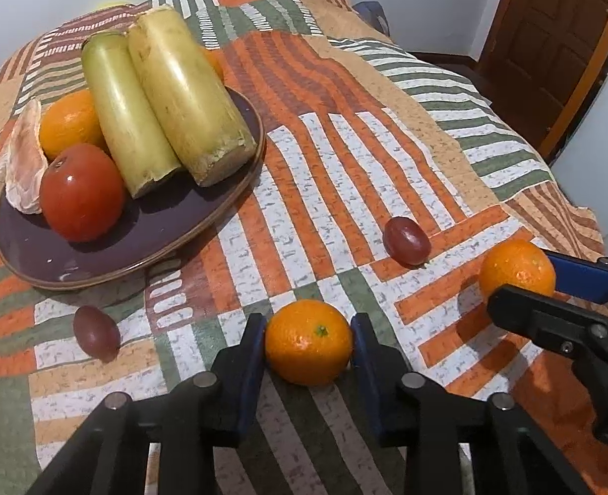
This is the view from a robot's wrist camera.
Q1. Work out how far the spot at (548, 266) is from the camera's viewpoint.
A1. Approx. 96 mm

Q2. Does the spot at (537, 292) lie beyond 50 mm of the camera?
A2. Yes

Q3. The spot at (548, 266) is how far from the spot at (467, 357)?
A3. Approx. 58 mm

